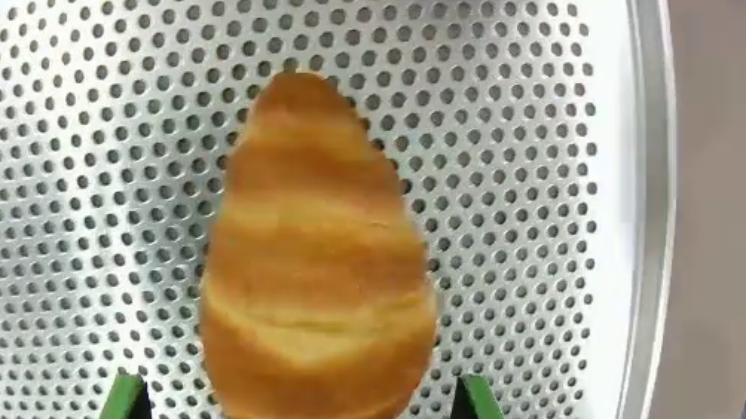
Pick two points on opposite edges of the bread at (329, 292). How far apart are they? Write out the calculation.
Real size: about 6.3 cm
Edges: (201, 309), (429, 279)
Size in pixels = sqrt((429 - 201)^2 + (309 - 279)^2) = 230 px
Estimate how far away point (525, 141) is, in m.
0.17
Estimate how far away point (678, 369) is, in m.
0.19
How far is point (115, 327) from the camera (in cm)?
18.2
